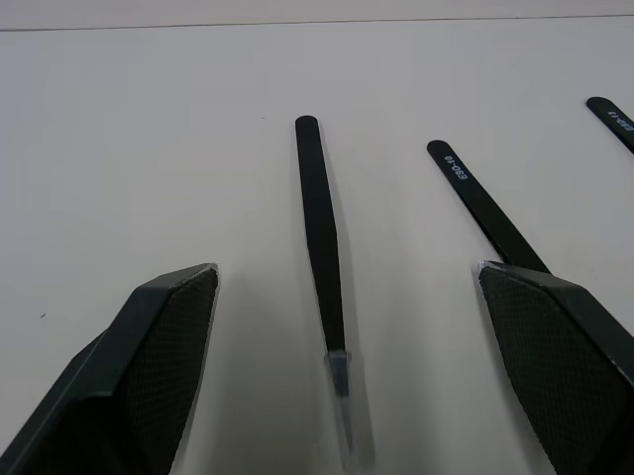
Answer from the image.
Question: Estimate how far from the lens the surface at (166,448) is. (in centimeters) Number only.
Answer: 6.9

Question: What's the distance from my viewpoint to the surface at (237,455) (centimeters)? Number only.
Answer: 8.1

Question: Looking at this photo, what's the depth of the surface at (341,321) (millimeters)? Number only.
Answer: 93

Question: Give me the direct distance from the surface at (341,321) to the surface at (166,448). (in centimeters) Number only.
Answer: 4.4

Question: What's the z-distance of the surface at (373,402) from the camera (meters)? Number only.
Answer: 0.087

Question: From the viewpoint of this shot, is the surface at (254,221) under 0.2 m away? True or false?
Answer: True

